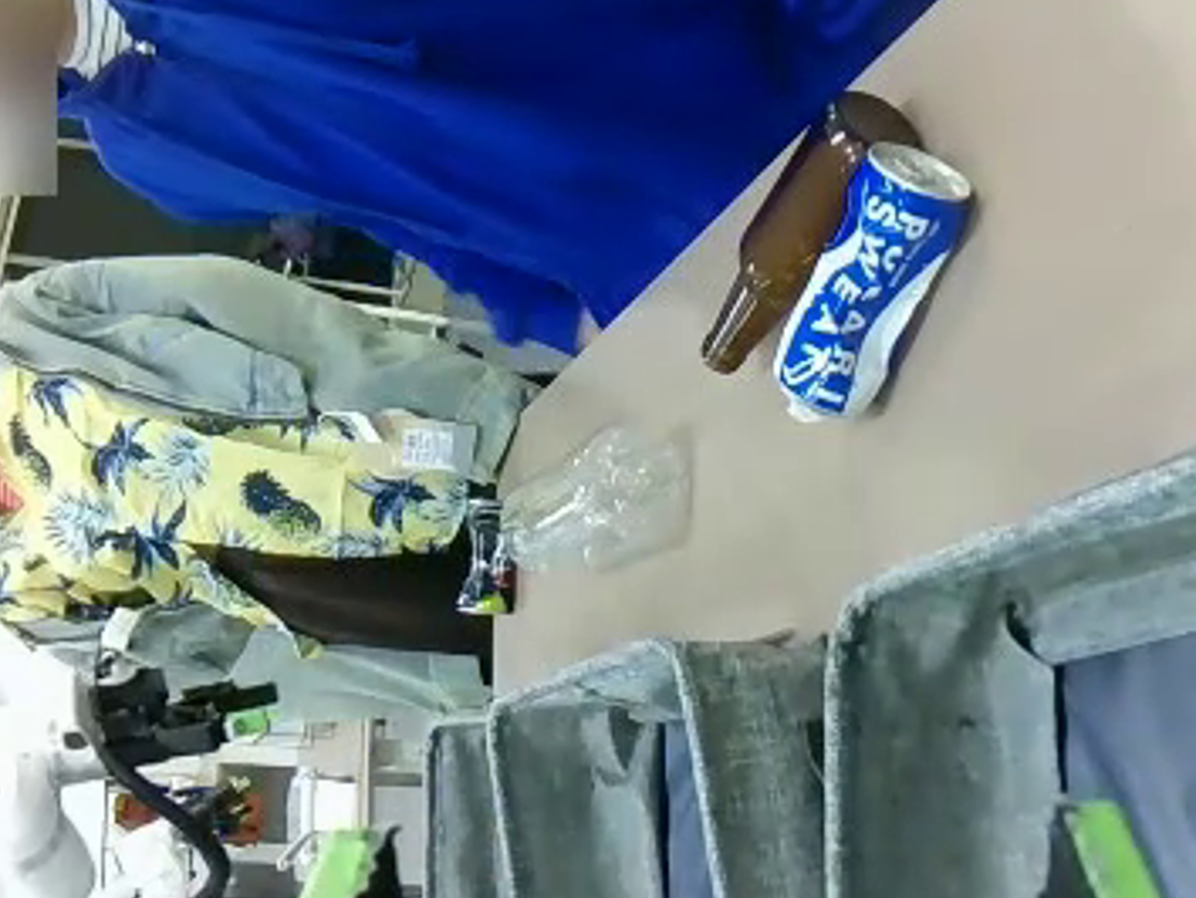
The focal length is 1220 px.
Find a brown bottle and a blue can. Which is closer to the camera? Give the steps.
Brown bottle: at (802, 214), depth ≈ 60.7 cm
Blue can: at (907, 214), depth ≈ 53.3 cm
Depths: 53.3 < 60.7
Closer to the camera: blue can
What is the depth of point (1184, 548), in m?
0.389
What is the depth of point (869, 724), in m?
0.459
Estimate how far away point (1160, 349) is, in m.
0.432
